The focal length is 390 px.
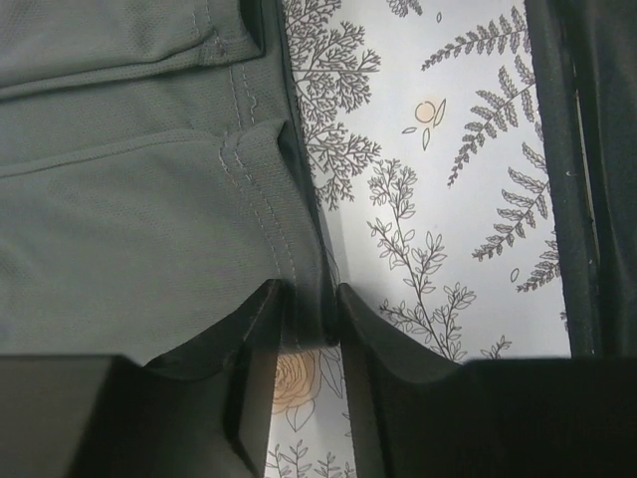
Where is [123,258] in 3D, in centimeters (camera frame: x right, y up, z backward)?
(-7.9, -0.7, -16.5)

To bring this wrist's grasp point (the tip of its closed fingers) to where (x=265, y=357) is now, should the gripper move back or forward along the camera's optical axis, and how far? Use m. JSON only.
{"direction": "back", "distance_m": 0.046}

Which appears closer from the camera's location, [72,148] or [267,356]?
[267,356]

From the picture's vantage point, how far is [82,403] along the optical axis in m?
0.03

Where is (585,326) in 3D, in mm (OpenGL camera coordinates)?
(100, -30, -140)

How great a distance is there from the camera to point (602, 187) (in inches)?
5.32

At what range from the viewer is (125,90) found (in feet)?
0.52

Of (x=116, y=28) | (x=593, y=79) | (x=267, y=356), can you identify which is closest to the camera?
(x=267, y=356)

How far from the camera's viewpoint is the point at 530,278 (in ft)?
0.46

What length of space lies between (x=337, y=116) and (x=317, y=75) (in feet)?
0.06

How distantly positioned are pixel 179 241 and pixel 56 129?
0.239ft

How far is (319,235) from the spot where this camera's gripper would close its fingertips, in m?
0.02

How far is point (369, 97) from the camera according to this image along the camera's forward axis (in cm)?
14.5

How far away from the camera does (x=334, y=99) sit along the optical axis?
147mm

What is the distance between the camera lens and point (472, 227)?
14.3 centimetres

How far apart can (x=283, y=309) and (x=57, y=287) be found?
105 millimetres

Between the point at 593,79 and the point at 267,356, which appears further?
the point at 593,79

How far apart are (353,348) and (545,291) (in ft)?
0.31

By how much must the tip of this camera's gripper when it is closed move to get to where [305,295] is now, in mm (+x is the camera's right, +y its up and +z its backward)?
(-1, -2, -2)

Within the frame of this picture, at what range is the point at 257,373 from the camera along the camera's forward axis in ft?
0.29

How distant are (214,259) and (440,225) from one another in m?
0.09

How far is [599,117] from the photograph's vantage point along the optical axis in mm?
133

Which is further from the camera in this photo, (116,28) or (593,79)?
(116,28)

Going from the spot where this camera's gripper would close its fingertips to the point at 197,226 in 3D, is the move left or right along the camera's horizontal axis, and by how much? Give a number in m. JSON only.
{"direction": "left", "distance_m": 0.044}

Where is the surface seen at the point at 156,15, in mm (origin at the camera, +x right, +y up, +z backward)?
(-60, 89, -151)

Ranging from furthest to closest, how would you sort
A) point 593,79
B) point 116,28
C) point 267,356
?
1. point 116,28
2. point 593,79
3. point 267,356

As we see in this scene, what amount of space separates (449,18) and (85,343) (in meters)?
0.20
